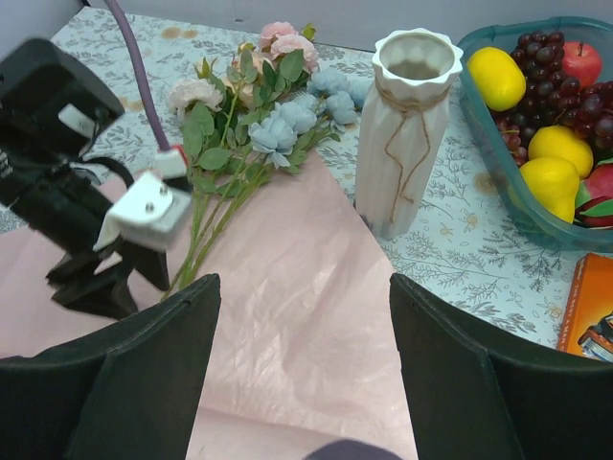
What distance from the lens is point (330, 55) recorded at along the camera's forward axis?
2.201 feet

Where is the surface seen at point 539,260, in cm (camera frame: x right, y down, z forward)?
(28.7, 3.2, 45.9)

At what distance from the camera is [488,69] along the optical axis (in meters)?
0.498

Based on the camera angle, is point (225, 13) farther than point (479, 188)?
Yes

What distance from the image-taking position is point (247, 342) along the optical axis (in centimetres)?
43.1

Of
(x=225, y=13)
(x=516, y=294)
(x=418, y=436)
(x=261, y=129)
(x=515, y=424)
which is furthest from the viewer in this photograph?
(x=225, y=13)

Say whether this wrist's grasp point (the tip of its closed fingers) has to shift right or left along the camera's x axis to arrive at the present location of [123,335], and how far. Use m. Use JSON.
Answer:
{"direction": "left", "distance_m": 0.040}

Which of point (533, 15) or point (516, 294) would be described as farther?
point (533, 15)

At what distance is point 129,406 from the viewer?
0.075 meters

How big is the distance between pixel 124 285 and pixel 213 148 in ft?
0.857

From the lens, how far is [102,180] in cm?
56.0

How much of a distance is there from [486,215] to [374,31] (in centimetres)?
39.3

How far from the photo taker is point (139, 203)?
265 millimetres

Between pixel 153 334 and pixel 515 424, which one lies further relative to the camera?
pixel 153 334

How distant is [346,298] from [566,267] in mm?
271

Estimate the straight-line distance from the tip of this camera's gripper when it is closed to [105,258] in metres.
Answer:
0.217

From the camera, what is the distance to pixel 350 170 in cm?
54.3

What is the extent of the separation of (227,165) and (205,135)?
0.051 meters

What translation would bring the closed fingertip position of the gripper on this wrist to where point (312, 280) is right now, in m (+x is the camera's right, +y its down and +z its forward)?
(0.009, 0.037, 0.313)

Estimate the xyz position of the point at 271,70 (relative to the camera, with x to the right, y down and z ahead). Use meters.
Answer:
(-0.053, -0.247, 0.566)

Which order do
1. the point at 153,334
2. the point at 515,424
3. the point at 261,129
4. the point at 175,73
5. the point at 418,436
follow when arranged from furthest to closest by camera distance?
the point at 175,73, the point at 261,129, the point at 418,436, the point at 153,334, the point at 515,424

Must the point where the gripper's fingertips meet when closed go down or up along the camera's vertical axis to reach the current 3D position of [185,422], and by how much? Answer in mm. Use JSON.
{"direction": "down", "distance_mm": 36}

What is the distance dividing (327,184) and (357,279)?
0.469 feet

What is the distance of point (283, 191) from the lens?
1.729 feet

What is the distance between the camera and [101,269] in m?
0.317

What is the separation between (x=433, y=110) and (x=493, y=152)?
201 millimetres

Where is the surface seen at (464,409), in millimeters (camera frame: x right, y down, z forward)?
(33, 37, 78)
